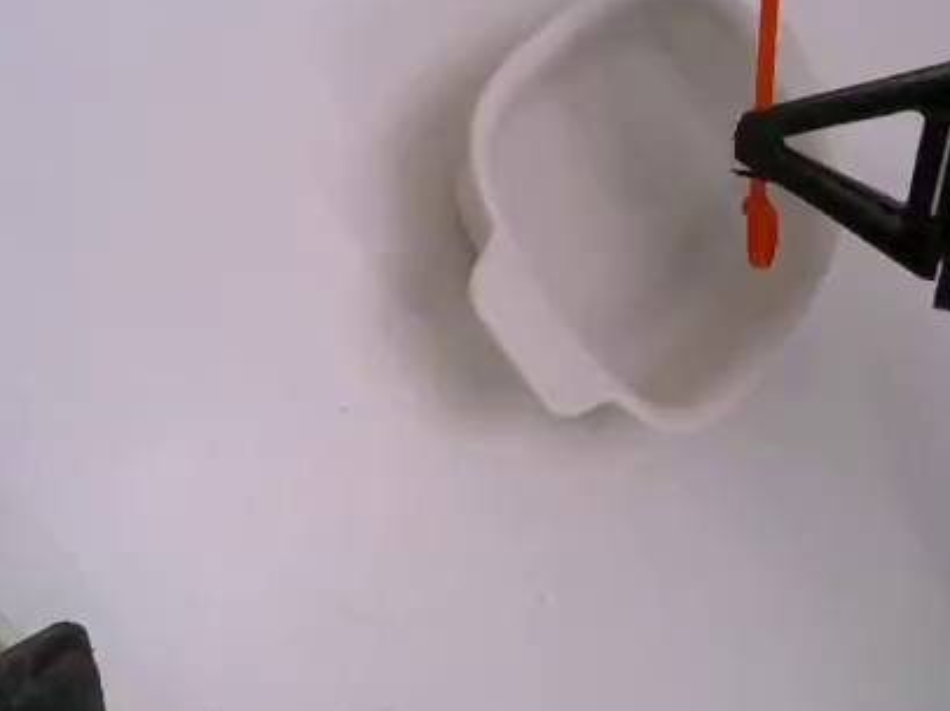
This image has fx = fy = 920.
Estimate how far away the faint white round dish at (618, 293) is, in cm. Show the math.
Real size ≈ 15.4 cm
Edge pixels: (557, 14), (713, 420)
Size in pixels = √((713 - 557)² + (420 - 14)²) = 435 px
Distance from the camera = focal length × real size / size in pixels = 920 × 15.4 / 435 = 32.6 cm
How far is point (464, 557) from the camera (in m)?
0.29
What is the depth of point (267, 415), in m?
0.26
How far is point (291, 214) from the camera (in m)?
0.28
